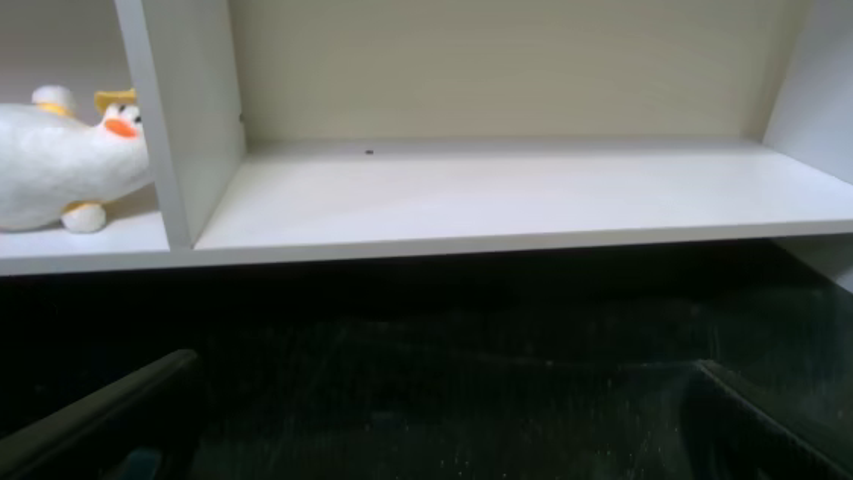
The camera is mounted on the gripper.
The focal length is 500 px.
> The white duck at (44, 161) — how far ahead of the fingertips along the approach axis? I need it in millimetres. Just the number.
184
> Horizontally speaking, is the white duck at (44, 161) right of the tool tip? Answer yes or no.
no
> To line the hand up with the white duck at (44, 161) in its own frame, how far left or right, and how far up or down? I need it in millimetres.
232 to the left, 35 down
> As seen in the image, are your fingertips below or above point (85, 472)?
above
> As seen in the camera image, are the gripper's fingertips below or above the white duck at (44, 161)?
below
